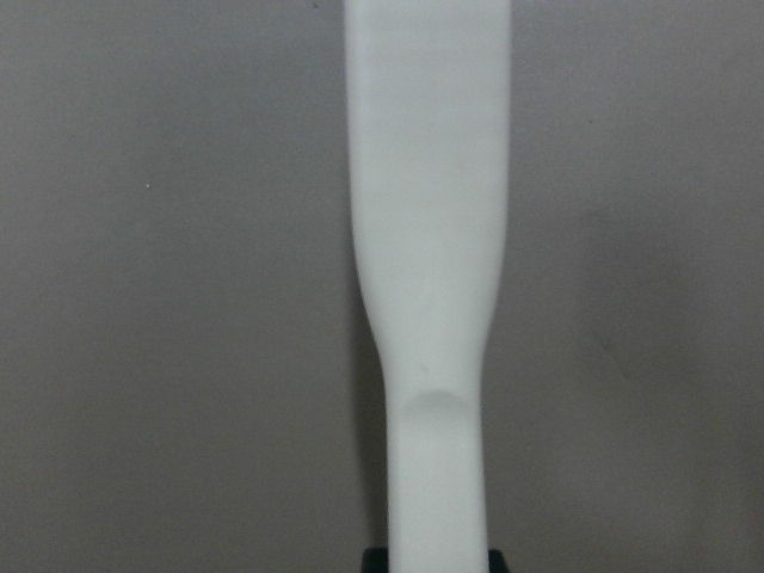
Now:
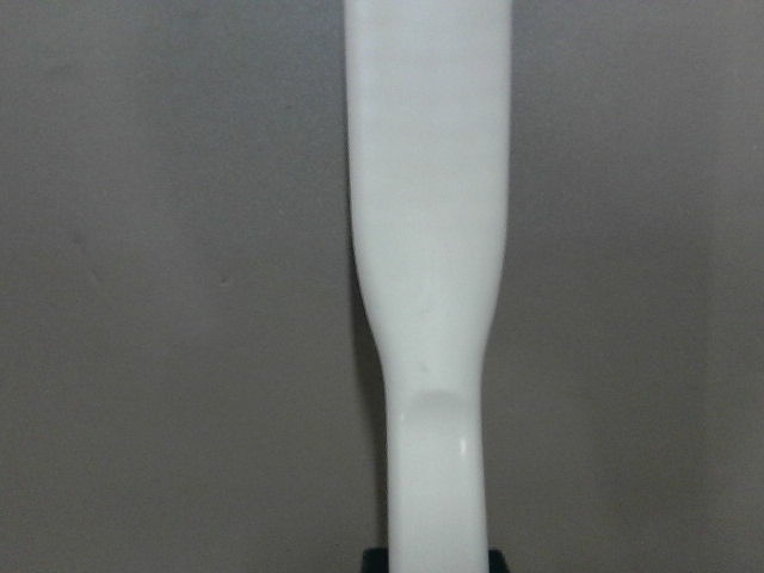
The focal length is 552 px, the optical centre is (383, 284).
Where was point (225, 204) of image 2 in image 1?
[726, 314]
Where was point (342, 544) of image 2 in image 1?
out of view
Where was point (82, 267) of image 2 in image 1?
[610, 369]
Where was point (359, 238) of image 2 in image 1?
moved
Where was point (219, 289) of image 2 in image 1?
[723, 382]
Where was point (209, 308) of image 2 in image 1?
[715, 398]
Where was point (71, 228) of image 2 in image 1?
[600, 338]
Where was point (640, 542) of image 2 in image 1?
out of view
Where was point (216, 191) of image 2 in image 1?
[719, 304]
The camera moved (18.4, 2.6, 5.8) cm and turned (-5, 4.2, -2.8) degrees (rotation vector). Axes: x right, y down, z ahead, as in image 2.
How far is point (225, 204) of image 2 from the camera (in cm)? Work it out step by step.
Match in image 1: (726, 314)
Lens distortion: small
Corrected for the turn = (726, 314) rotated by (5, -4.2, 2.8) degrees = (671, 281)
Parallax in x = 671 - 225 = 446 px
Pixels from centre = 671 - 383 = 288 px
Depth = (focal length · move right - pixels from centre · move ahead) / parallax = (552 · 18.4 - 288 · 5.8) / 446 = (10156.8 - 1670.4) / 446 = 8486.4 / 446 = 19.0 cm
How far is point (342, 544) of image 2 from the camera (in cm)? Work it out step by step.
Match in image 1: out of view, so can't triangulate
Depth ≈ 20.0 cm
